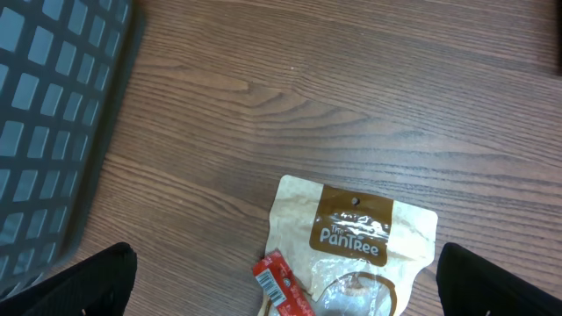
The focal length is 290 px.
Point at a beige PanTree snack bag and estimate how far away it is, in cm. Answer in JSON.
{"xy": [352, 237], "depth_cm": 26.8}
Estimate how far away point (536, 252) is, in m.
0.26
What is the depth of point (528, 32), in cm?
27.7
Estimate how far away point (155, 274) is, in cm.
30.9
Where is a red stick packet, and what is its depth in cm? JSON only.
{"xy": [274, 276], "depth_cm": 27.1}
